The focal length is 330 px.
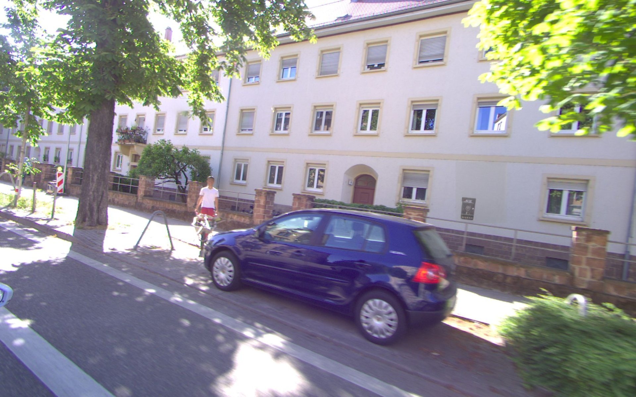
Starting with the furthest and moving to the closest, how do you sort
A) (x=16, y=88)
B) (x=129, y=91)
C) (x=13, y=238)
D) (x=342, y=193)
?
(x=342, y=193) → (x=16, y=88) → (x=129, y=91) → (x=13, y=238)

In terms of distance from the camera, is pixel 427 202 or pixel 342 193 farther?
pixel 342 193

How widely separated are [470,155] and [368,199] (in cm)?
508

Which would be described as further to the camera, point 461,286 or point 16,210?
point 16,210

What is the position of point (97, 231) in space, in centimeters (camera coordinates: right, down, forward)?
(-554, 57, 817)

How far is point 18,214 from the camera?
9.53 metres

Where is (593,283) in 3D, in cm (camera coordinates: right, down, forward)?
(553, 147, 659)

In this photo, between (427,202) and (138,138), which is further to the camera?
(138,138)

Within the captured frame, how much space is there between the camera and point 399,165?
1496 cm

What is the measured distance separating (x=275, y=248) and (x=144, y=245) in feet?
15.3

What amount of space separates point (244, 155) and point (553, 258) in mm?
16125

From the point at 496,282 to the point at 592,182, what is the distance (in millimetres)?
7238

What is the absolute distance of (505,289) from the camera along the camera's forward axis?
7.28 meters

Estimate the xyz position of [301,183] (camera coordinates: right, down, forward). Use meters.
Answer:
(-0.99, -1.24, 17.74)

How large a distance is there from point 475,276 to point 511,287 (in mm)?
732

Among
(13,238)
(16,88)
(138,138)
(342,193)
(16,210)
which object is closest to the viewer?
(13,238)

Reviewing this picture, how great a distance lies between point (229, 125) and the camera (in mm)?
20894

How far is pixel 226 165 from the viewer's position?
20829 millimetres

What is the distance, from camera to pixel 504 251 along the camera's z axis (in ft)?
41.3

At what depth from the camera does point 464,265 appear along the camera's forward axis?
7789mm

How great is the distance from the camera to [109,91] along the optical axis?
847cm

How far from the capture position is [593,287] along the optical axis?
656cm

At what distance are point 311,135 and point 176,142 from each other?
11.7m
